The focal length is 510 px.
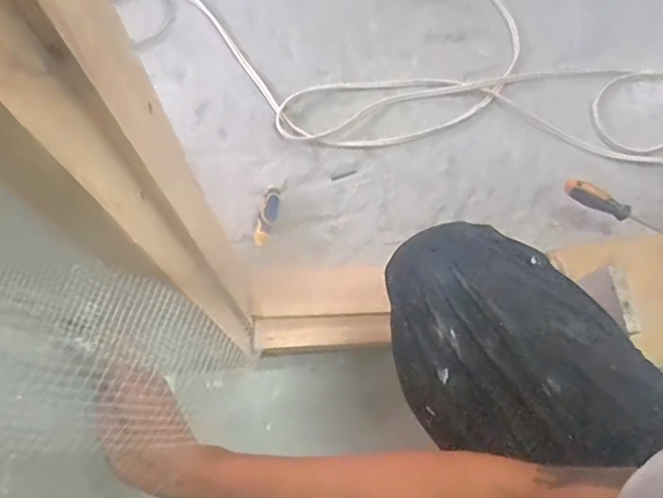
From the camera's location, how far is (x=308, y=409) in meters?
0.757

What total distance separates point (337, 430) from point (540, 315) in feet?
1.368

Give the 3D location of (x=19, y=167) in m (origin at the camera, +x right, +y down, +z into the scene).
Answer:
(-0.121, -0.031, 0.198)

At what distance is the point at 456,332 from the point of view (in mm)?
453

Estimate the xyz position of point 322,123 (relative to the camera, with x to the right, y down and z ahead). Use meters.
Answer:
(-0.018, -0.235, 0.957)

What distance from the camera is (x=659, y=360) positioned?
0.776 meters

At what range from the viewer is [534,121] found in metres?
0.950

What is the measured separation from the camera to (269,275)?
76.3cm

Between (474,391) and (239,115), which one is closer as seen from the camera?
(474,391)

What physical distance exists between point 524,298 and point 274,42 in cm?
73.9

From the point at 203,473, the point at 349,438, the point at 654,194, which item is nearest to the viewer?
the point at 203,473

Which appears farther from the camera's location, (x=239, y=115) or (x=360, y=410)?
(x=239, y=115)

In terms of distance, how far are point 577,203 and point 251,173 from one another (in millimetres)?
559

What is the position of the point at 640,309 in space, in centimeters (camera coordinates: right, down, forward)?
(47.7, 9.4, 79.0)

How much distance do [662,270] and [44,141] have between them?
2.824 feet

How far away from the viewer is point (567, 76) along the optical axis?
37.12 inches

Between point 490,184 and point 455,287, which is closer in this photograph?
point 455,287

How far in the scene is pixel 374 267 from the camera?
83.3 cm

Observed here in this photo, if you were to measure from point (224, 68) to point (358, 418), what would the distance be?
669 mm

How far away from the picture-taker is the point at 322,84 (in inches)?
37.45

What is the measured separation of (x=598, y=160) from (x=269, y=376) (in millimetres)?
697

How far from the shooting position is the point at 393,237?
874mm

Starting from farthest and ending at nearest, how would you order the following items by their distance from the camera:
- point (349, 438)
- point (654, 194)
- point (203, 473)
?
point (654, 194) → point (349, 438) → point (203, 473)
